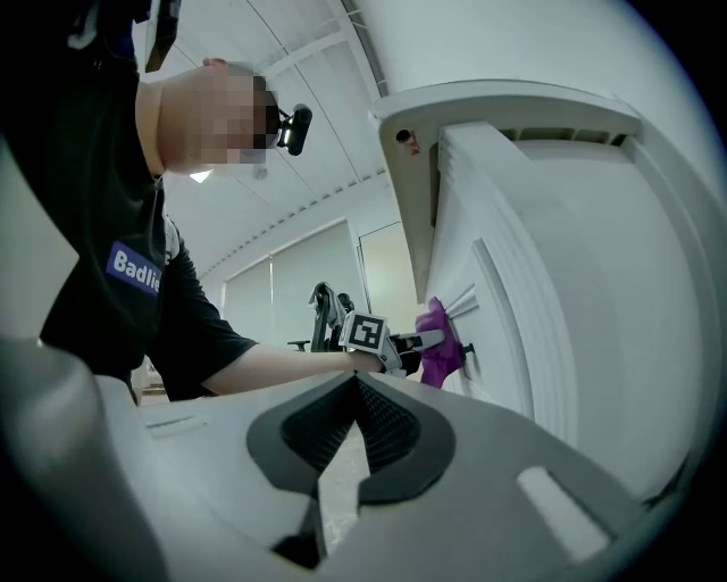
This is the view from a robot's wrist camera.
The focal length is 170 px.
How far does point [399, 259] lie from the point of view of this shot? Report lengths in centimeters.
164.3 cm
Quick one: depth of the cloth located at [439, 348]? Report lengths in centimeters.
30.5 cm
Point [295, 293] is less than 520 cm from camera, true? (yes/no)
Yes
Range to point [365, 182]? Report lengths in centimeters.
251.6 cm
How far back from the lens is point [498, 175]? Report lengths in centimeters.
7.9 cm
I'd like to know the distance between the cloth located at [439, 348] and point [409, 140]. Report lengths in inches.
12.9 in
